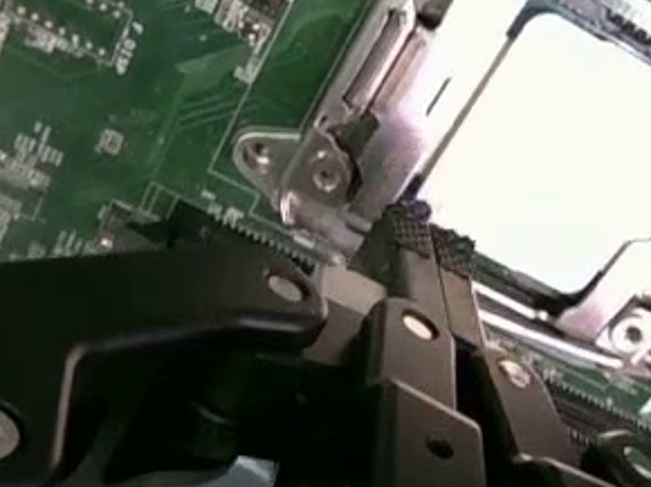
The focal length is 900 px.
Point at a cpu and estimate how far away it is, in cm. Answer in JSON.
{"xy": [571, 162], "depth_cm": 15.7}
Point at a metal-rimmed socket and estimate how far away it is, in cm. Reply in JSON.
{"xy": [369, 81], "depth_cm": 15.3}
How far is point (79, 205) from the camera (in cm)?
17.5
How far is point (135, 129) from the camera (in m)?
0.17
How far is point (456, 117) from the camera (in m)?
0.15
